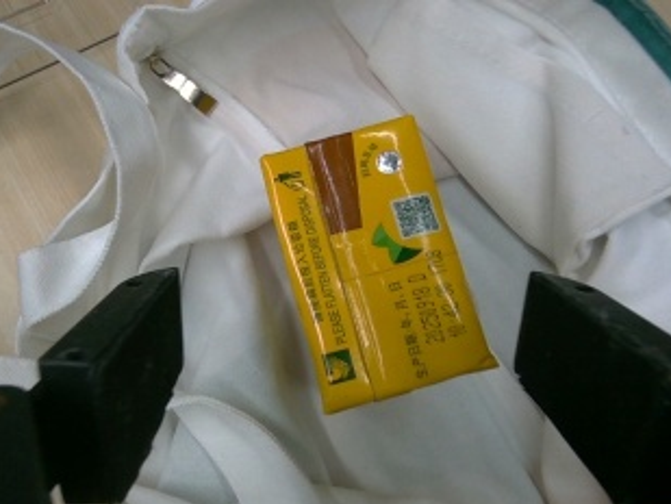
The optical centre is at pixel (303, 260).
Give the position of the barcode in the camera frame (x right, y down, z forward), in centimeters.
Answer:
(2.6, -1.1, 11.0)
